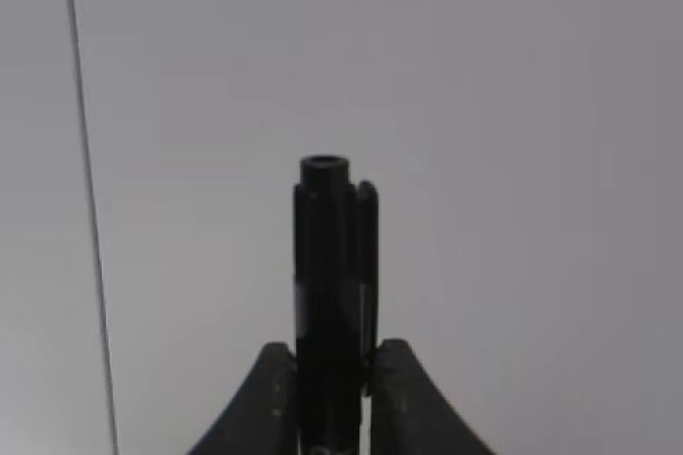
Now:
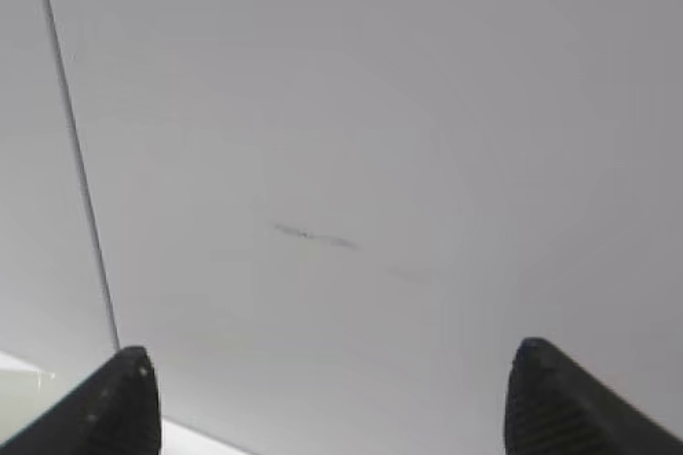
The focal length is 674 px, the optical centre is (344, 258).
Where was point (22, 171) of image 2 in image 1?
[38, 313]
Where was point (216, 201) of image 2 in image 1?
[222, 346]
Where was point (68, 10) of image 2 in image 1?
[94, 174]
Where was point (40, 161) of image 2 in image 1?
[56, 305]
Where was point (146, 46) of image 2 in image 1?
[164, 207]
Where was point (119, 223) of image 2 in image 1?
[127, 364]
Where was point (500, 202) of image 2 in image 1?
[490, 357]
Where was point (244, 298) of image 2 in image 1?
hidden
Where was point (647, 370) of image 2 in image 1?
out of view
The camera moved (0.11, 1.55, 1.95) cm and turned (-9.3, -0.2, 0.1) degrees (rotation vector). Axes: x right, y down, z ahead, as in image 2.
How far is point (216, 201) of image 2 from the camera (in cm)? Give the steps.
Same point in image 1: (222, 346)
Lens distortion: small
Corrected for the turn = (222, 346) rotated by (9.3, 0.2, -0.1) degrees = (225, 236)
Disparity in y = 236 − 201 = 35 px
Pixels from centre = 236 − 258 = -22 px
Depth = (focal length × move down − pixels from centre × move ahead) / disparity = (674 × 1.55 − (-22) × 1.95) / 35 = (1044.7 − (-42.9)) / 35 = 1087.6 / 35 = 31.1 cm
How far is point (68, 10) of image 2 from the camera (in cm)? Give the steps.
Same point in image 1: (94, 174)
Lens distortion: small
Corrected for the turn = (94, 174) rotated by (9.3, 0.2, -0.1) degrees = (88, 60)
Disparity in y = 60 − 10 = 50 px
Pixels from centre = 60 − 258 = -198 px
Depth = (focal length × move down − pixels from centre × move ahead) / disparity = (674 × 1.55 − (-198) × 1.95) / 50 = (1044.7 − (-386.1)) / 50 = 1430.8 / 50 = 28.6 cm
